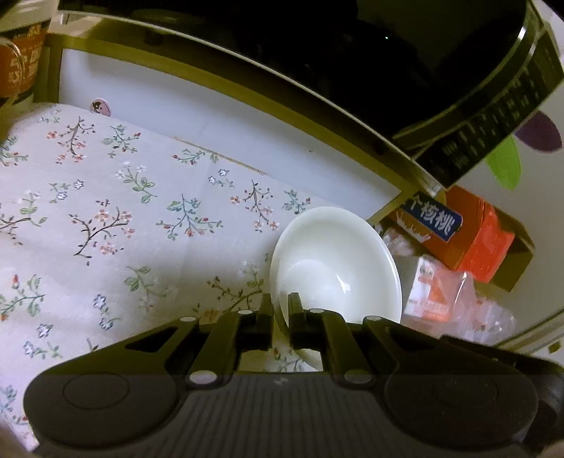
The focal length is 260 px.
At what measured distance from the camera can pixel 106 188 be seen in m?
0.181

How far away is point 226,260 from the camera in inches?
8.38

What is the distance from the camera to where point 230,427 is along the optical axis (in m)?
0.043

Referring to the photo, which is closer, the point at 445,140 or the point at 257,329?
the point at 257,329

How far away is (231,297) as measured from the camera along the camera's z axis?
0.197 meters

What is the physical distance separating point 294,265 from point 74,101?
1.022ft

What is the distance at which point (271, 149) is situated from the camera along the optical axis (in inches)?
11.31

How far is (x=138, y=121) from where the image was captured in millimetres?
241

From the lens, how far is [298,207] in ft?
0.967

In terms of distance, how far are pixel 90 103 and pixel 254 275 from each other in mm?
273

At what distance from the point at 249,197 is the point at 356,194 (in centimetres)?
16.1

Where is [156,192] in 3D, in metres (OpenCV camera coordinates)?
(-0.108, -0.041, 0.208)

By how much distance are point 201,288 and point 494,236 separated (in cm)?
44.0

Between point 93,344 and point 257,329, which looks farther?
point 93,344

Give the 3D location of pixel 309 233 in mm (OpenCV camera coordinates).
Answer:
(21, -4, 185)

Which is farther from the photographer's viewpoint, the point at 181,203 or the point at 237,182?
the point at 237,182

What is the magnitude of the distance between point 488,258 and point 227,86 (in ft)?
1.514

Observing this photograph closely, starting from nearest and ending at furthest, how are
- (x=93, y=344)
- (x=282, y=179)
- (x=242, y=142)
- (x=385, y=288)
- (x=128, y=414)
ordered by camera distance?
(x=128, y=414), (x=93, y=344), (x=385, y=288), (x=242, y=142), (x=282, y=179)

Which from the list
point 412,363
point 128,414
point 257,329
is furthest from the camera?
point 257,329

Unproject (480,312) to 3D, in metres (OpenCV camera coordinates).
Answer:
(0.329, 0.121, 0.324)

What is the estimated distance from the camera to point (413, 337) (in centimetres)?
7.8

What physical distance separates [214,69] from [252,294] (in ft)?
0.718

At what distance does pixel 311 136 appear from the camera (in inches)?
10.80
